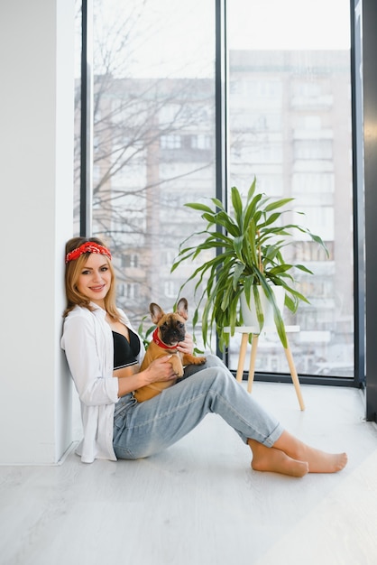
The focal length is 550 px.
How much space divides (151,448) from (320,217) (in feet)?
8.07

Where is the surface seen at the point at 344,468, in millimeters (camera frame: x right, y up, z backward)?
(635, -756, -2236)

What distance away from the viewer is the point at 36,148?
2.29 meters

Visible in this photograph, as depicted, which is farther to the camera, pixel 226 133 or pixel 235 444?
pixel 226 133

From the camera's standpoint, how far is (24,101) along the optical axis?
2.29 meters

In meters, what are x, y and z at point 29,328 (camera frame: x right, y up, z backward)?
(-0.66, -0.19, -2.27)

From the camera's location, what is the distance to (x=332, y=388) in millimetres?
3967

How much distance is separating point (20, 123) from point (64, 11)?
0.56 meters

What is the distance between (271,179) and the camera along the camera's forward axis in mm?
4219

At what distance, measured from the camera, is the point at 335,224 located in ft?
13.3

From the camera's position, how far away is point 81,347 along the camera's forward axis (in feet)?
7.30

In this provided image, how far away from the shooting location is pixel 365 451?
2482 millimetres

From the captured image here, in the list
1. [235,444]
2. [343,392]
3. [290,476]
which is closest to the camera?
[290,476]

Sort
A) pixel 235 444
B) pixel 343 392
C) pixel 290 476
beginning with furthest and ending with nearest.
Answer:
pixel 343 392, pixel 235 444, pixel 290 476

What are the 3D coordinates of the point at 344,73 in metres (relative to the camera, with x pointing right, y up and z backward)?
(1.15, 1.54, -4.05)

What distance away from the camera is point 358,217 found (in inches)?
156

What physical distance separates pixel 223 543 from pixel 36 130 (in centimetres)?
172

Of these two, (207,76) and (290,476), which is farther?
(207,76)

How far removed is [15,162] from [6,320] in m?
0.65

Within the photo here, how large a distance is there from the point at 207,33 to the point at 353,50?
1092 mm

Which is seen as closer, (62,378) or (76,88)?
(62,378)

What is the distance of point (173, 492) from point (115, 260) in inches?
102

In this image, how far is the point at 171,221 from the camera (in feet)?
14.1
